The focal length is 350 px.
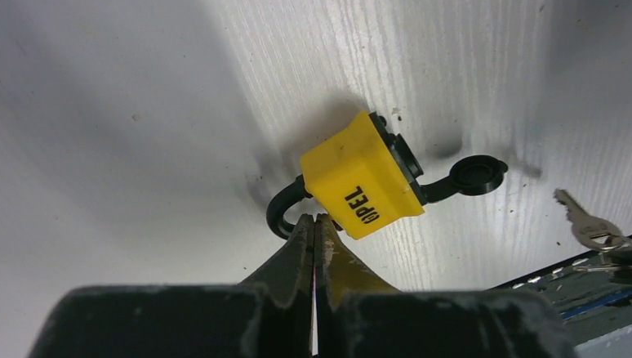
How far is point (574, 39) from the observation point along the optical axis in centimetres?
14.9

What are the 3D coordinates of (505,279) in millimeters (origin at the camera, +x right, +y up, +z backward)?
(126, -67, -231)

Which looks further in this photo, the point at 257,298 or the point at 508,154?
the point at 508,154

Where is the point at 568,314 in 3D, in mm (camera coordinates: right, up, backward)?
(195, -104, -268)

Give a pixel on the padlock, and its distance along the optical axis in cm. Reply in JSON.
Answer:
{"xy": [360, 176], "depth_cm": 13.0}

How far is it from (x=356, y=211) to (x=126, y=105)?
0.094 m

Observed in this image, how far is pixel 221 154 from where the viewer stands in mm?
145

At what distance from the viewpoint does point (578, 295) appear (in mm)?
258

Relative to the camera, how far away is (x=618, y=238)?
149 millimetres

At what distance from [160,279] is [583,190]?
0.775 ft

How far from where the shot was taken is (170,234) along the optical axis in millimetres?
160

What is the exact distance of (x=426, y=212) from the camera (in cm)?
18.5

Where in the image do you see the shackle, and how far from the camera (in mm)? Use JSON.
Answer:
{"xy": [282, 212], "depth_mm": 149}

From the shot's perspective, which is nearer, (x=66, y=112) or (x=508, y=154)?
(x=66, y=112)

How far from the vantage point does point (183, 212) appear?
155 millimetres

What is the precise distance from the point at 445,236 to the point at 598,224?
7.0 centimetres

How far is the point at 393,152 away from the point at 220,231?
88mm

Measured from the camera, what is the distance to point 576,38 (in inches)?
5.86

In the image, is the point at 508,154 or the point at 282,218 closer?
the point at 282,218

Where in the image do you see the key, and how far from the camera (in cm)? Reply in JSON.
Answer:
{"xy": [589, 225], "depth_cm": 16.2}
